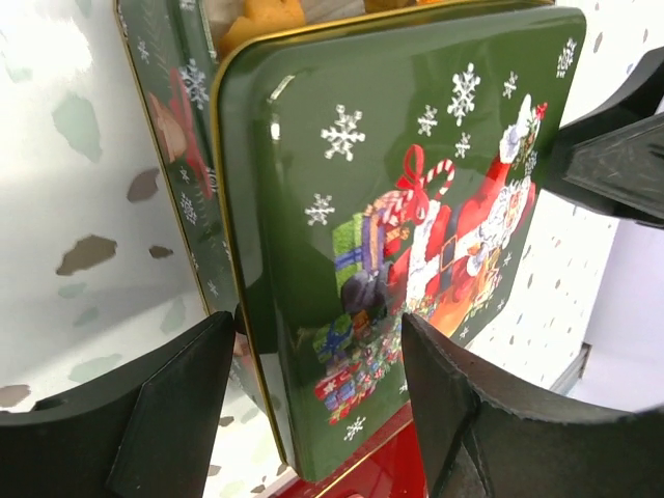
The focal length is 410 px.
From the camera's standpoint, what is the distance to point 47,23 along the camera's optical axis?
0.11 m

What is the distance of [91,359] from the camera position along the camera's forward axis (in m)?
0.15

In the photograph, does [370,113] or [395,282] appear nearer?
[370,113]

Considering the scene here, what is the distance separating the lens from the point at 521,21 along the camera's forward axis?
0.13 m

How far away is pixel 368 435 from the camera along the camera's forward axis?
0.17 m

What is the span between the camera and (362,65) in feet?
0.31

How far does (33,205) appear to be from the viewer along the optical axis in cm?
12.0

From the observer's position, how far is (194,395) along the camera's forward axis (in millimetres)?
105

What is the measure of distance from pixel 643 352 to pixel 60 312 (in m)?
0.82

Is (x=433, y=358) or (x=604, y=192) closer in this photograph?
(x=433, y=358)

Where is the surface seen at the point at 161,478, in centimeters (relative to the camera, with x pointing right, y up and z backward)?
(-3.8, -4.8, -8.5)

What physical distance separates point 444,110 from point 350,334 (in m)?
0.08

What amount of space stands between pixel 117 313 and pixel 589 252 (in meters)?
0.59

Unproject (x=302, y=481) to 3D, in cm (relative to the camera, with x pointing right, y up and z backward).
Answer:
(-2.3, -14.6, -25.5)

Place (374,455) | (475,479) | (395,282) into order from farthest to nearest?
(374,455), (395,282), (475,479)

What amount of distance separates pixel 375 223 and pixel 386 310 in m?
0.04

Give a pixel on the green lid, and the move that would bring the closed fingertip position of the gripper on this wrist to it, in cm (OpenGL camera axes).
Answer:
[416,208], offset (3.3, 3.9, 1.8)

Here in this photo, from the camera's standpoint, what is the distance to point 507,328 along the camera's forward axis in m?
0.42
